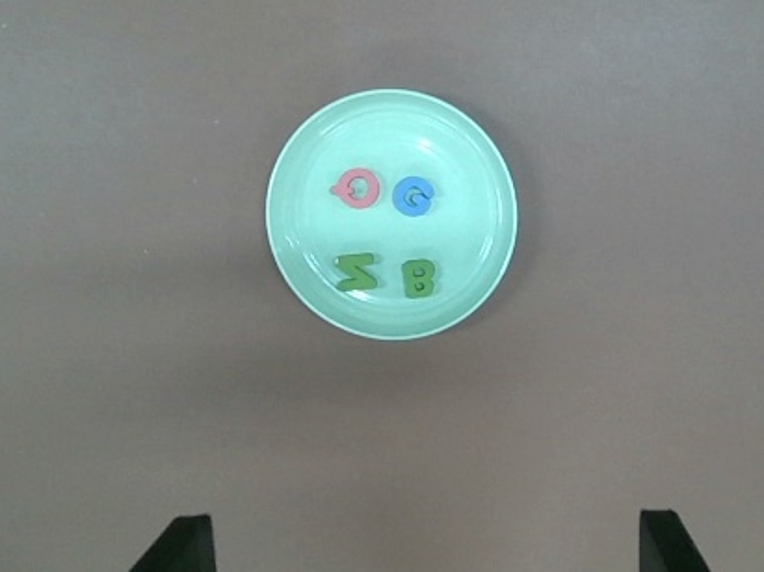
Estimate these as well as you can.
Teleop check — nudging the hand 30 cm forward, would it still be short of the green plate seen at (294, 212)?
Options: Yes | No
Yes
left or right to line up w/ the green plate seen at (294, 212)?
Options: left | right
left
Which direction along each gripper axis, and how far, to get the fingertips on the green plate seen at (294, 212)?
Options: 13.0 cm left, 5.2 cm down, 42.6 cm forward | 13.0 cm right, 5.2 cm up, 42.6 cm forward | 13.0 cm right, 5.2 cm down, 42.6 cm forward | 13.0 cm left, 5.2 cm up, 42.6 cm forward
13.0 cm left, 5.2 cm up, 42.6 cm forward
